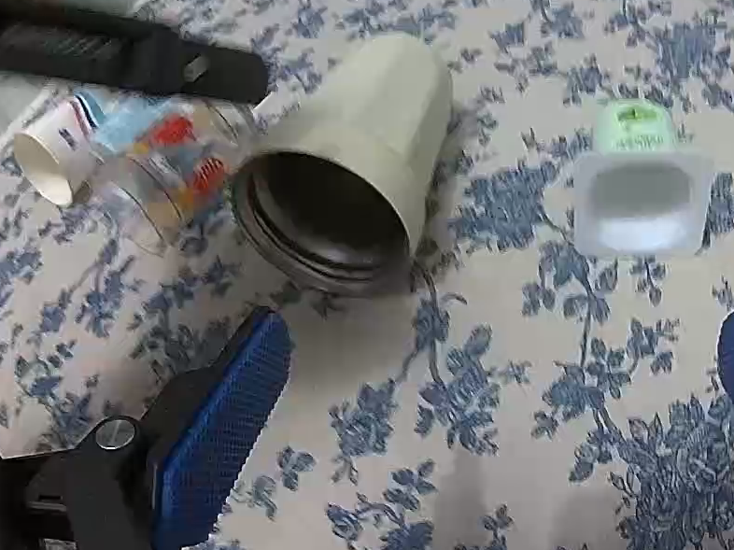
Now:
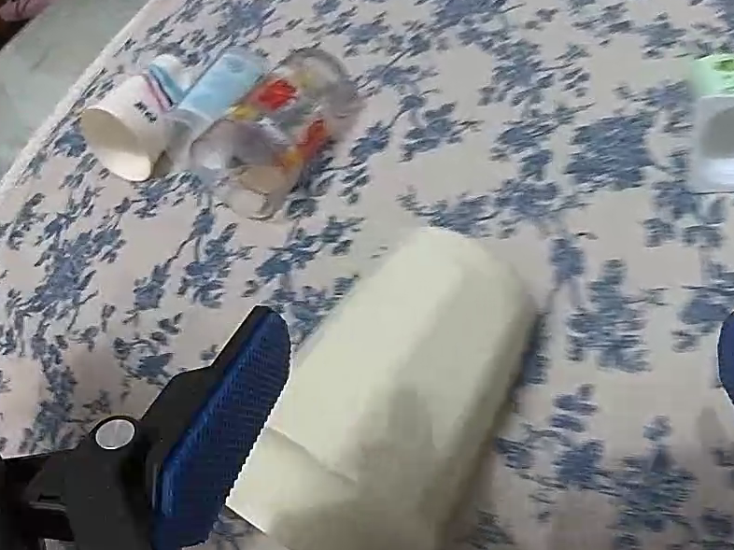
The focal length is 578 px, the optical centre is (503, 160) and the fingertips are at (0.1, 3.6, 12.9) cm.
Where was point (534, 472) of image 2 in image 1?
[362, 546]
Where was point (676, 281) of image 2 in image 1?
[546, 356]
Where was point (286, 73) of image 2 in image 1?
[186, 110]
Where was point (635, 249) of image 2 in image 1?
[507, 317]
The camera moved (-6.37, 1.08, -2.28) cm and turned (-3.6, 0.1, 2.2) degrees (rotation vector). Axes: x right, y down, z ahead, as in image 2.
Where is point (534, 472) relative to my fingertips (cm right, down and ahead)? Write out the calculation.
Same point in image 1: (362, 546)
Lens distortion: too large to triangulate
Depth ≈ 21.6 cm
Right of the camera ≈ 1.3 cm
Down from the camera ≈ 13.1 cm
Offset = (right, down, depth) − fingertips = (1.3, 13.1, 21.6) − (0.1, 3.6, 12.9) = (1.2, 9.5, 8.7) cm
Between the fingers? no
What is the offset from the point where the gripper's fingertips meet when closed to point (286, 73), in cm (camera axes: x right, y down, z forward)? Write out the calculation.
Same point in image 1: (186, 110)
Lens distortion: too large to triangulate
Depth ≈ 34.1 cm
Right of the camera ≈ -13.7 cm
Down from the camera ≈ -5.4 cm
Offset = (right, down, depth) − fingertips = (-13.7, -5.4, 34.1) − (0.1, 3.6, 12.9) = (-13.8, -9.0, 21.2) cm
Between the fingers? no
